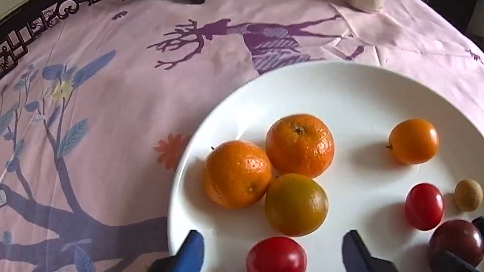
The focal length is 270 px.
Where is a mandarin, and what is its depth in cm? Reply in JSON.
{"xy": [238, 169], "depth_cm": 14.8}
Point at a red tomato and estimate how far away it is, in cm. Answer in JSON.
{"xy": [277, 259], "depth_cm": 13.2}
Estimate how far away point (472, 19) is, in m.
1.024
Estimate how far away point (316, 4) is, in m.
0.345
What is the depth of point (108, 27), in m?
0.302
